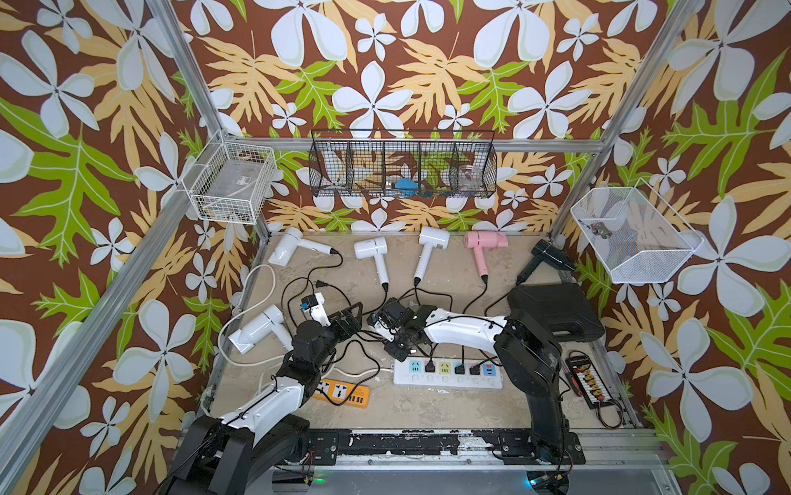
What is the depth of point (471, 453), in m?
0.759
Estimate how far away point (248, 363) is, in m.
0.888
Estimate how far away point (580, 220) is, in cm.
91.9
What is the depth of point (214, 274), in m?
0.938
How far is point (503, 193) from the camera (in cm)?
112.8
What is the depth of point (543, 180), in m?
1.080
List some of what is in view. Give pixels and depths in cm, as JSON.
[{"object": "white hair dryer", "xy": [291, 239], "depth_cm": 114.2}, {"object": "black wire basket", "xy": [349, 163], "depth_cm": 98.3}, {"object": "white wire basket", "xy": [232, 184], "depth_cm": 86.5}, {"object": "black plastic tool case", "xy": [572, 317], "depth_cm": 91.9}, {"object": "black mounting rail", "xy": [516, 448], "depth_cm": 75.6}, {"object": "pink hair dryer", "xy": [477, 240], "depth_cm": 113.6}]
